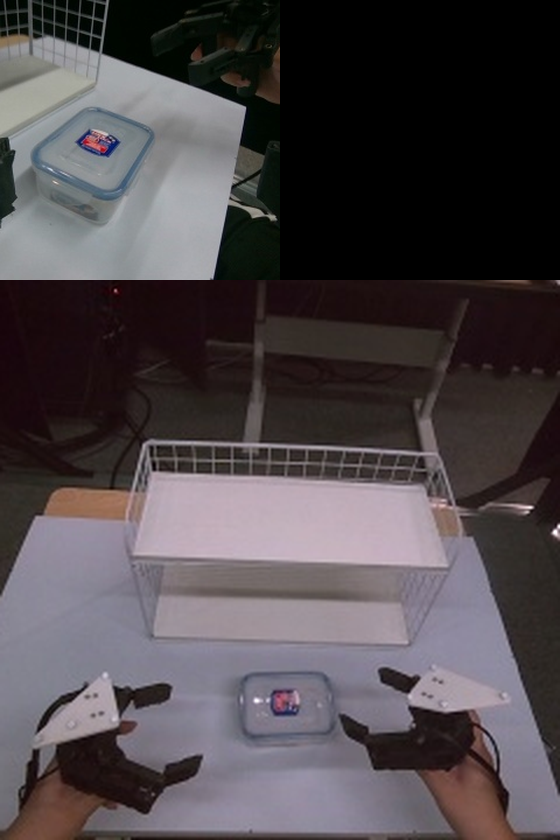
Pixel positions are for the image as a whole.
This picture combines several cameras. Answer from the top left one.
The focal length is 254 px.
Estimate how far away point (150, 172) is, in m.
0.308
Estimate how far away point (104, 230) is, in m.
0.233
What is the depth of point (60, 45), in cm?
60.4
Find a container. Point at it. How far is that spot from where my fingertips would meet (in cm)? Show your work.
Where the fingertips would meet: pixel (133, 157), depth ~ 11.4 cm
Container: pixel (94, 159), depth ~ 23.2 cm
Ahead = object depth - fingertip depth = 23.2 - 11.4 = 11.8 cm
Right of the fingertips ~ -2.5 cm
Down from the fingertips ~ 1.0 cm
Straight-line distance = sqrt(ahead**2 + right**2 + down**2) = sqrt(11.8**2 + (-2.5)**2 + 1.0**2) = 12.1 cm
